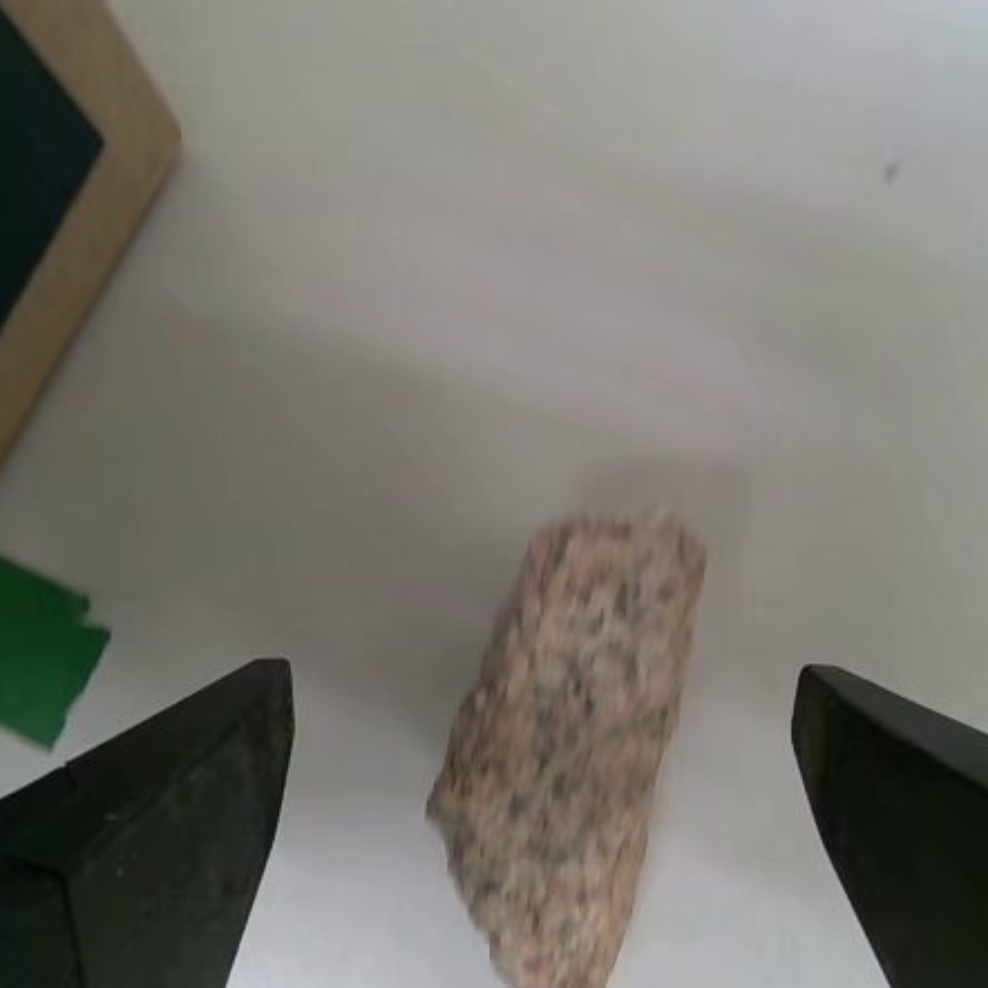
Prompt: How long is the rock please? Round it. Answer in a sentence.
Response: The estimated length of the rock is 6cm.

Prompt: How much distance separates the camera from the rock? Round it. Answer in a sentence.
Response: The depth of the rock is 11cm.

